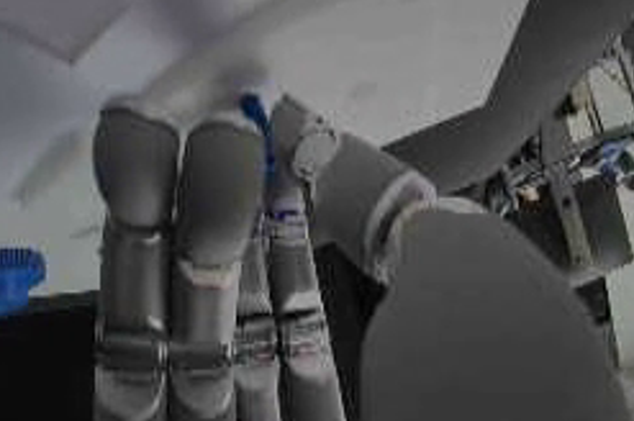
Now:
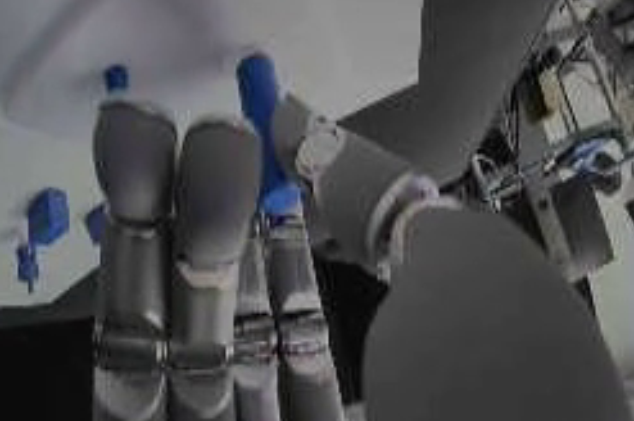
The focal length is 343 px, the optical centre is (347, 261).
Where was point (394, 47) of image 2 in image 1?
[476, 78]
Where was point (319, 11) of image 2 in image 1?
[428, 51]
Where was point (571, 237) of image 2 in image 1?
[591, 235]
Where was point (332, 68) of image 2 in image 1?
[421, 94]
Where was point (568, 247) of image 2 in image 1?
[589, 245]
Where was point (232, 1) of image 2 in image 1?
[362, 40]
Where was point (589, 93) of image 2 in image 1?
[614, 91]
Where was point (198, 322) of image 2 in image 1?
moved
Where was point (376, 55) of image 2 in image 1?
[460, 84]
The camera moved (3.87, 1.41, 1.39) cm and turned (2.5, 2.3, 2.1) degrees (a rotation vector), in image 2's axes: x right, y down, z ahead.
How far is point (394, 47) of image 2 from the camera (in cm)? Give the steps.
In image 1: (476, 78)
Lens distortion: too large to triangulate
Estimated depth: about 17.2 cm
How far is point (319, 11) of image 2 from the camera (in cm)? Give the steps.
In image 1: (428, 51)
Lens distortion: too large to triangulate
Estimated depth: about 12.7 cm
